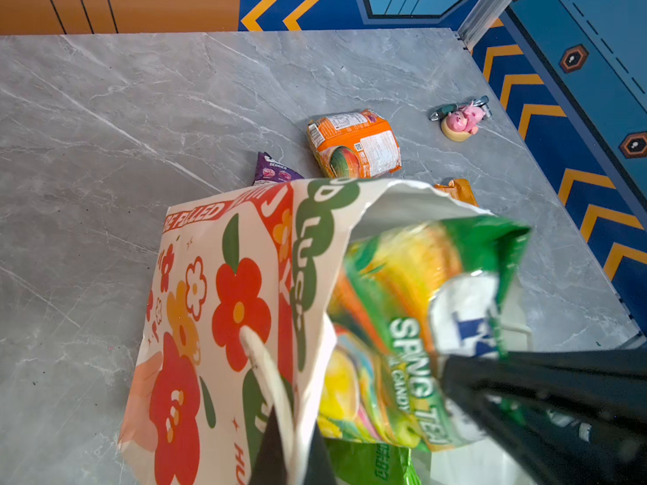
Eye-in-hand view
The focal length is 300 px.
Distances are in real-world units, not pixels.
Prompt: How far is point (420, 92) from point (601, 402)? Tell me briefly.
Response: It comes to 63.8 cm.

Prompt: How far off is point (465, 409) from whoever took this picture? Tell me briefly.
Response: Approximately 12.7 cm.

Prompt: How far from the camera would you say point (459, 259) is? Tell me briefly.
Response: I'd say 12.0 cm.

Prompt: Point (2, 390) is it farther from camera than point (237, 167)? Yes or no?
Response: no

